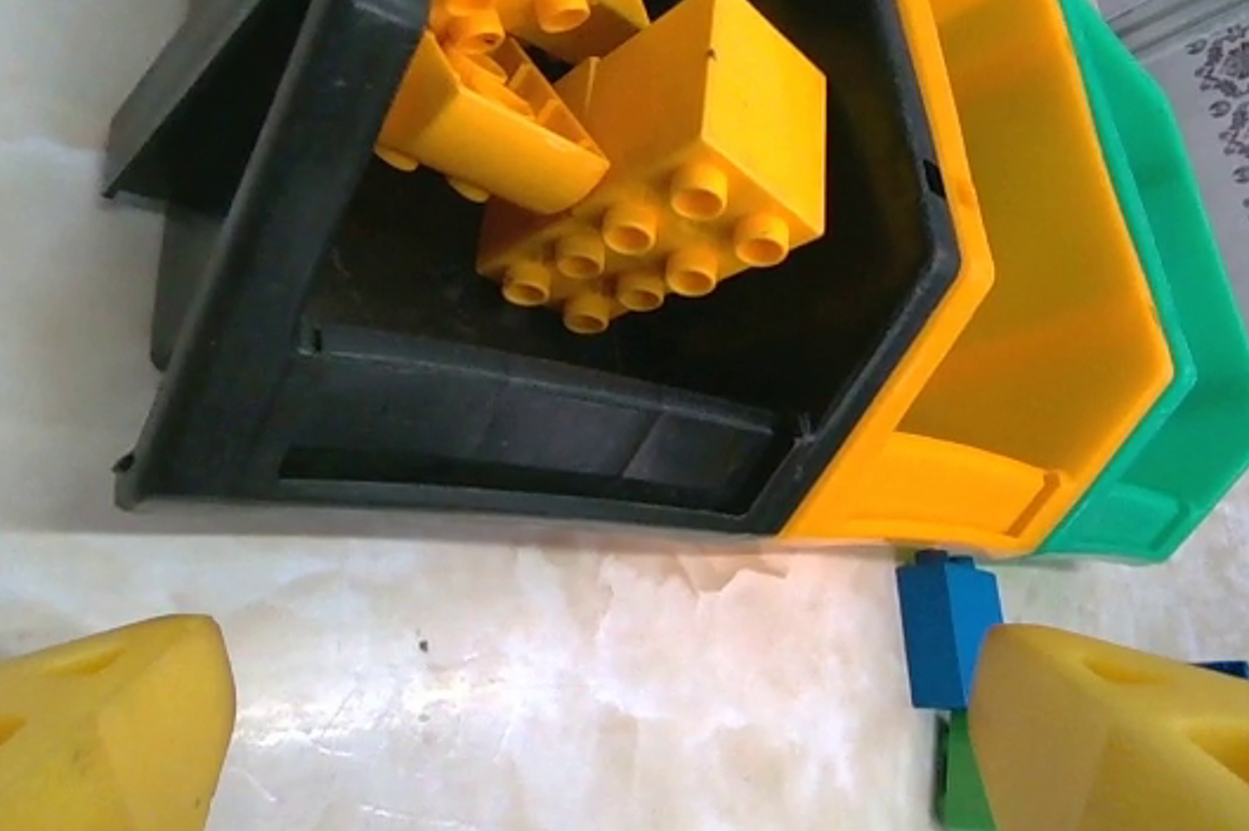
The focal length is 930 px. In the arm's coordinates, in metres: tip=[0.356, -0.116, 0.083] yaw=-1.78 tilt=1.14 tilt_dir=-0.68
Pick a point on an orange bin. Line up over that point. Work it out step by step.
Orange bin: at (1021, 390)
Spot straight below the gripper: (276, 711)
Gap right in the picture ≈ 0.185 m
Gap up in the picture ≈ 0.096 m
Picture right, in the arm's axes = (cos(yaw), sin(yaw)) = (cos(-1.78), sin(-1.78)) = (-0.208, -0.978)
Picture up, in the arm's axes = (-sin(yaw), cos(yaw)) = (0.978, -0.208)
Move = gap right * picture right + gap up * picture up = 0.185 * (-0.208, -0.978) + 0.096 * (0.978, -0.208) = (0.055, -0.201) m
Target = tip + move = (0.356, -0.116) + (0.055, -0.201) = (0.411, -0.317) m
Length of the move = sqrt(0.055^2 + (-0.201)^2) = 0.208 m
Lined up before the move (within 0.02 m)? 0.208 >= 0.02, so no
